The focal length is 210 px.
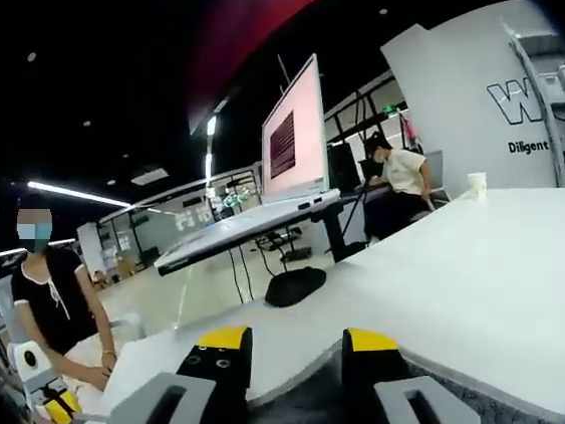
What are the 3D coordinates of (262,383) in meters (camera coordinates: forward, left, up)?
(0.136, 0.019, -0.144)

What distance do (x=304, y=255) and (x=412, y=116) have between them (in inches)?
94.11

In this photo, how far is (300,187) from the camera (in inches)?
14.07

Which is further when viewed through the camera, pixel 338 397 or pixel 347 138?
pixel 347 138

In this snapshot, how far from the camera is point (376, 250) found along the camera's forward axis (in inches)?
14.74

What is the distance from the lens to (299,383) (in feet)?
0.412

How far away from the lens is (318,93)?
28.8cm

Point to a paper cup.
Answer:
(476,184)

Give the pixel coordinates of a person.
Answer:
(53,304)

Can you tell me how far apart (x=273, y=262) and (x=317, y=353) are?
10.141 ft

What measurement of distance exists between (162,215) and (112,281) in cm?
278.3

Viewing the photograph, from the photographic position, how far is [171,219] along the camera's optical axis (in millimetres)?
5239

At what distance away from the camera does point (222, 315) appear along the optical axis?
0.287 metres

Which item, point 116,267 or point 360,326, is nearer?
point 360,326

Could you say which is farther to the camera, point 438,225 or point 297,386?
point 438,225

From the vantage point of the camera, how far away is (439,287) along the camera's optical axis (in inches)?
7.24

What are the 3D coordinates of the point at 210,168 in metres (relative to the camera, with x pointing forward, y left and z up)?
(5.374, 1.928, 1.194)

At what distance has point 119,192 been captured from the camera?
453.8 centimetres

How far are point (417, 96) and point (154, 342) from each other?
2.866 metres
